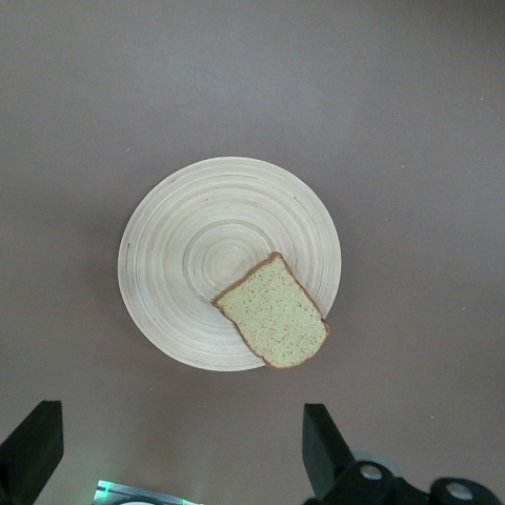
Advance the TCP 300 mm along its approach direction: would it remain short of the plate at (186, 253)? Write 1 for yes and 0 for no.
1
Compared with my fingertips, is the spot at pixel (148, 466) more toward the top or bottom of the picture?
bottom
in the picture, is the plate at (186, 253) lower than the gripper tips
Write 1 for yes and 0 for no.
0
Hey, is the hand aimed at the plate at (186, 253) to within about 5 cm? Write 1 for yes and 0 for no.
1
